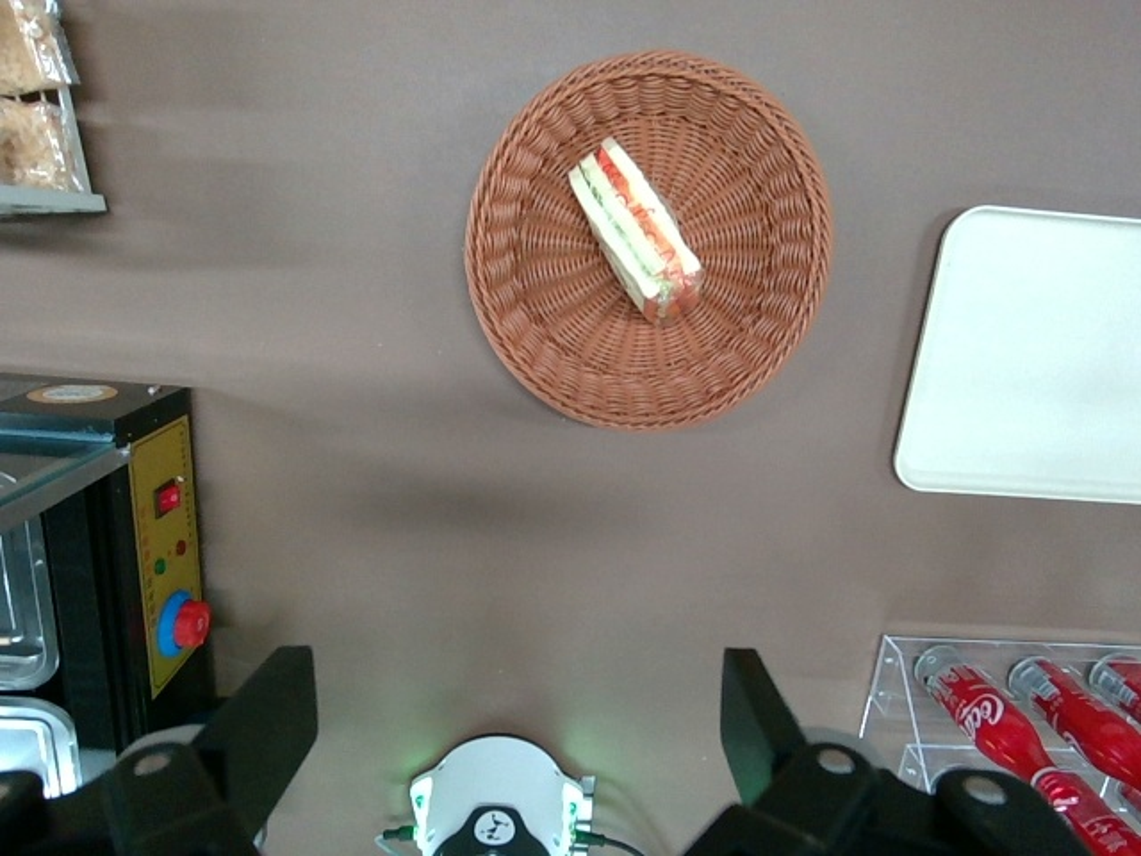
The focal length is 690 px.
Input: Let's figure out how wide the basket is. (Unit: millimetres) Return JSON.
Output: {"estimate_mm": 292}
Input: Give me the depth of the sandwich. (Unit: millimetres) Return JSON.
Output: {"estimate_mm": 505}
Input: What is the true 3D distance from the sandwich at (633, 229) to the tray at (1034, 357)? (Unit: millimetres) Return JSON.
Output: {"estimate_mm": 422}
